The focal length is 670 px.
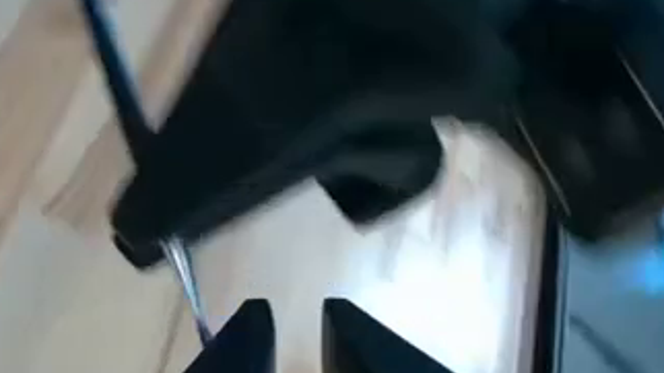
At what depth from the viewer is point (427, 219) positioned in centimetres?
53.4

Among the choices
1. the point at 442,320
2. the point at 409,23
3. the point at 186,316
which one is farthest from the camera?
the point at 442,320

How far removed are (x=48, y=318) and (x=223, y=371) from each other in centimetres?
25.5

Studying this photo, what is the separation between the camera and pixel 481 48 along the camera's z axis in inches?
5.08

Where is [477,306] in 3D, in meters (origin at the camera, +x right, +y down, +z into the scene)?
(0.115, 0.097, 0.557)

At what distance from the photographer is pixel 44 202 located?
309 millimetres

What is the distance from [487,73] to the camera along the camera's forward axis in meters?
0.13

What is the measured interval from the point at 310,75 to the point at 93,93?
9.40 inches

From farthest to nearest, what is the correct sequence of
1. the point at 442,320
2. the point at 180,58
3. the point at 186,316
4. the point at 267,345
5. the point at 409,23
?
the point at 442,320, the point at 180,58, the point at 186,316, the point at 409,23, the point at 267,345

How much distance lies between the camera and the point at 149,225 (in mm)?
133

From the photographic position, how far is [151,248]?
0.13 metres

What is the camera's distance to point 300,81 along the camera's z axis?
13.8 centimetres

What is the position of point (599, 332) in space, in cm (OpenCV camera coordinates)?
(100.8, 56.2, 268.2)

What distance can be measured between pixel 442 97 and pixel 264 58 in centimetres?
3.6

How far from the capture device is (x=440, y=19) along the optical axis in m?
0.13

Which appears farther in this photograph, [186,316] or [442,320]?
[442,320]

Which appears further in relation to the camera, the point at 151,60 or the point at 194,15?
the point at 194,15

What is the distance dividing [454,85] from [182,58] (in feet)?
0.94

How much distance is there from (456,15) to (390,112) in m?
0.02

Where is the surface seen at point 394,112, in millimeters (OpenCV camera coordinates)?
(12, -15, 140)

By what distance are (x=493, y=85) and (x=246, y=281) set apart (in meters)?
0.27

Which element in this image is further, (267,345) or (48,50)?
(48,50)

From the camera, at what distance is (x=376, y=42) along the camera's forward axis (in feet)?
0.45
